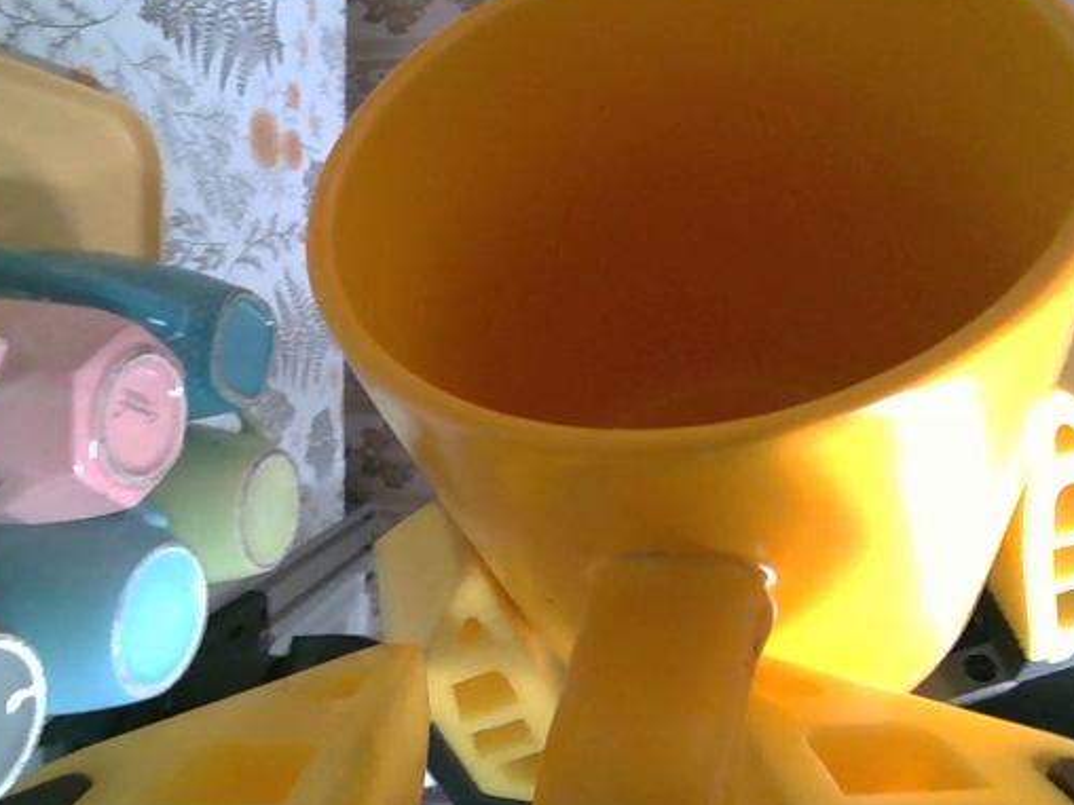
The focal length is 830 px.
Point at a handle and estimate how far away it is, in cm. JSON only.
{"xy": [633, 803], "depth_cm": 6.1}
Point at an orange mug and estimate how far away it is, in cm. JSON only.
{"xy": [707, 244], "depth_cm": 13.1}
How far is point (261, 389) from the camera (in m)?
0.372
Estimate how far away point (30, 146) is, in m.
0.364
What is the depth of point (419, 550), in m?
0.129
